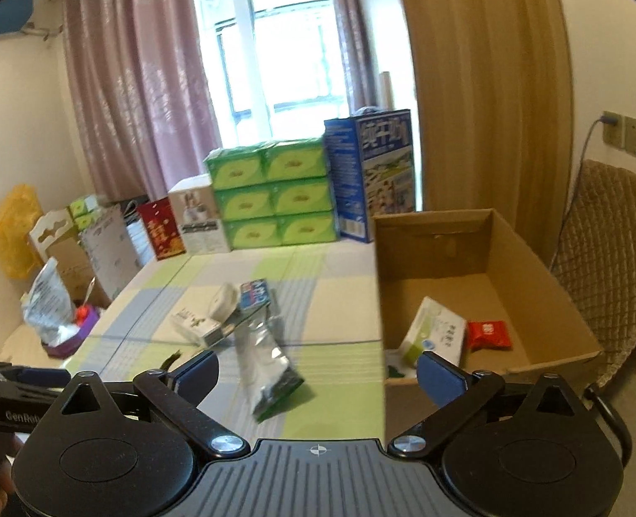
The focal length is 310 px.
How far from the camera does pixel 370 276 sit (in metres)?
0.58

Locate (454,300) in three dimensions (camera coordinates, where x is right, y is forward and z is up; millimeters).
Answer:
(224, 477, -67)

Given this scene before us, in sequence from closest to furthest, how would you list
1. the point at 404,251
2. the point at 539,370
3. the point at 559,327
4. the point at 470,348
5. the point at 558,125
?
the point at 539,370 < the point at 559,327 < the point at 470,348 < the point at 404,251 < the point at 558,125

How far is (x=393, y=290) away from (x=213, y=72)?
160.8cm

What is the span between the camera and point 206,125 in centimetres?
147.5

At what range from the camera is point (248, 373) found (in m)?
0.39

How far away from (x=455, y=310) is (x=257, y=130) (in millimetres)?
1572

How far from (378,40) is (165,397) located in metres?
1.28

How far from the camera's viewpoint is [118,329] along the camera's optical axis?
542 millimetres

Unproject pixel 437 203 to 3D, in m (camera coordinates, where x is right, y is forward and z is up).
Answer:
(0.319, 0.785, 0.150)

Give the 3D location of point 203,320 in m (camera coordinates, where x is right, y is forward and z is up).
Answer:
(-0.187, 0.479, -0.100)

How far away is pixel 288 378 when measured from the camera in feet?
1.14

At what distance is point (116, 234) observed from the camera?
129.3 cm

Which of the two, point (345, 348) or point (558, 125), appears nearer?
point (345, 348)

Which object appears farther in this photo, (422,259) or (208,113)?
(208,113)

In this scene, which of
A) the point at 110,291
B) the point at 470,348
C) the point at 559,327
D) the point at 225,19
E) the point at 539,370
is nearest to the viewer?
the point at 539,370

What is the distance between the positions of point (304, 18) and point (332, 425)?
194.9cm

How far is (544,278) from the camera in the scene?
0.30 metres

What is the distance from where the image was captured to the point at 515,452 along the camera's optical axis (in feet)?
0.15

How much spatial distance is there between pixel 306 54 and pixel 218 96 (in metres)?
0.55

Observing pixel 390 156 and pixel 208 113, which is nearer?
pixel 390 156

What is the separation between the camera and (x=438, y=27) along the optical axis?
558 millimetres

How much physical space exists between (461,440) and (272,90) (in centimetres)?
188.2
